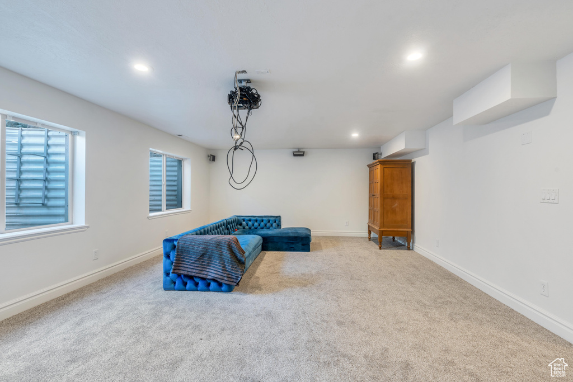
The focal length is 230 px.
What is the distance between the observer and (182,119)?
11.6 feet

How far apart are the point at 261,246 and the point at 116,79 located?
3.14 meters

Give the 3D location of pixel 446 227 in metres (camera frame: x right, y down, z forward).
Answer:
(2.47, 0.57, 3.49)

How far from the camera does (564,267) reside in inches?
73.2

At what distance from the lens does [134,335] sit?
1.82m

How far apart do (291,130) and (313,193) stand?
2.24m

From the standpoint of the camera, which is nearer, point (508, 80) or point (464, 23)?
point (464, 23)

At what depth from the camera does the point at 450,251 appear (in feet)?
11.1

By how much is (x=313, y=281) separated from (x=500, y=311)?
1.90 metres

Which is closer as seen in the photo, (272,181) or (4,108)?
(4,108)

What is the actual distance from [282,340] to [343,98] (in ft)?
8.41

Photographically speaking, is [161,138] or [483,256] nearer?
[483,256]

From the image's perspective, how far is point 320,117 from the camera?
3418 millimetres

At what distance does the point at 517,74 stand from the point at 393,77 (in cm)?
100

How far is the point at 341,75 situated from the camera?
216 centimetres

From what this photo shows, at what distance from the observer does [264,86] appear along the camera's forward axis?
2395mm

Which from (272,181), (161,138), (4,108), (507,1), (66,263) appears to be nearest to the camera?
(507,1)

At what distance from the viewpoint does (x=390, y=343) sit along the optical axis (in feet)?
5.73

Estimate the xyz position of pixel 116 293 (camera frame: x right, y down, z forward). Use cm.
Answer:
(-194, 117, 256)

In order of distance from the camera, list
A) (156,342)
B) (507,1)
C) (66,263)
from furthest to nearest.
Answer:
(66,263), (156,342), (507,1)

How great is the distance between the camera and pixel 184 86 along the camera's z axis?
2.42 metres

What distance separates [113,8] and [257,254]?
133 inches

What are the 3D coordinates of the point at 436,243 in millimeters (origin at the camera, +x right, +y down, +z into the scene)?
(2497, 874, 3746)
